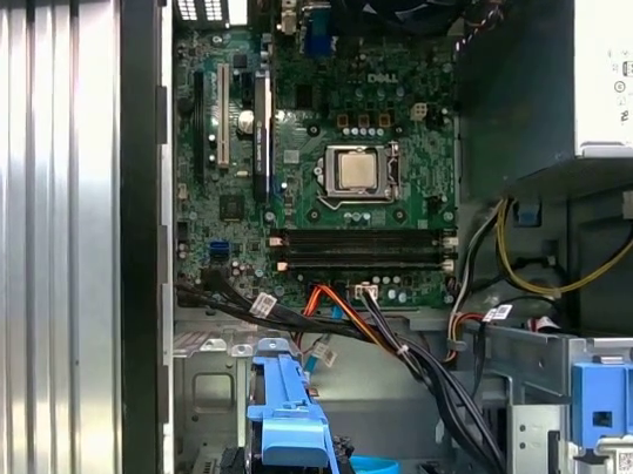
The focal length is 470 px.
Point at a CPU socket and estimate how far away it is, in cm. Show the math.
Pixel: (359, 170)
Opposite edges: (315, 173), (398, 173)
Size in pixels = 398 - 315 = 83 px
Physical size ~ 7.3 cm
Distance = focal length * physical size / size in pixels = 470 * 7.3 / 83 = 41.3 cm
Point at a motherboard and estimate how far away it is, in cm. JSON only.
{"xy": [316, 137], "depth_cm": 40.5}
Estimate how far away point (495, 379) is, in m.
0.411
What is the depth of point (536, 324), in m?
0.347
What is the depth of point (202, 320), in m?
0.408
